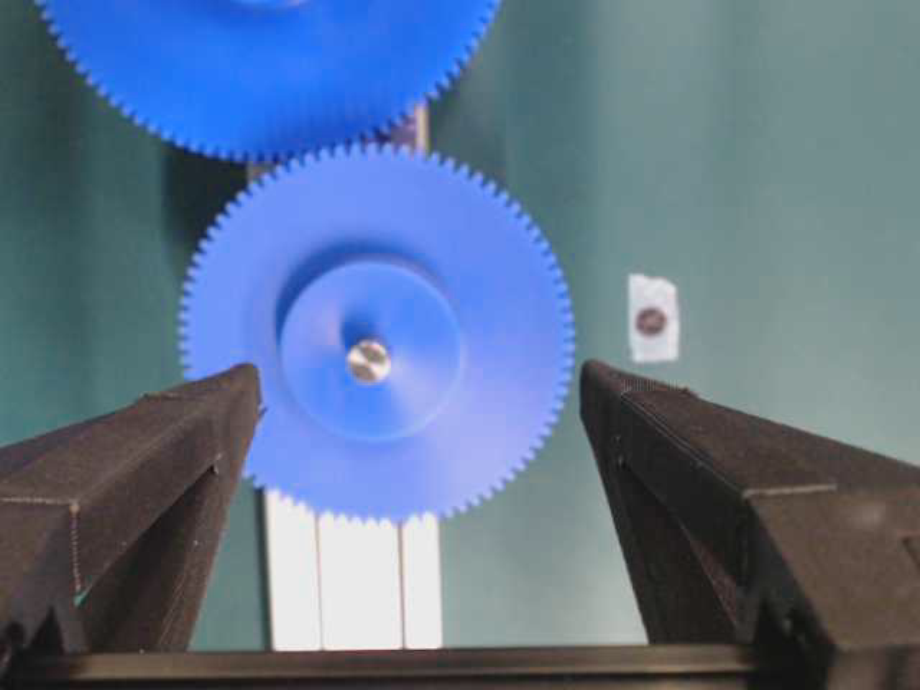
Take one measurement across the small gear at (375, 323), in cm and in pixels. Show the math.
Real size ~ 12.3 cm
Edges: (277, 170), (486, 495)
Size in the image = sqrt((486 - 277)**2 + (495 - 170)**2) = 386 px
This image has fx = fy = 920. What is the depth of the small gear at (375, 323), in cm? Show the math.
Depth = focal length * real size / size in the image = 920 * 12.3 / 386 = 29.3 cm
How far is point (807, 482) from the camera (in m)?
0.098
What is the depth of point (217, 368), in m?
0.292
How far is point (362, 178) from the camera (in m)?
0.279
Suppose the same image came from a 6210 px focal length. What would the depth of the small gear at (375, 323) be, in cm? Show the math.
Depth = focal length * real size / size in the image = 6210 * 12.3 / 386 = 197.9 cm
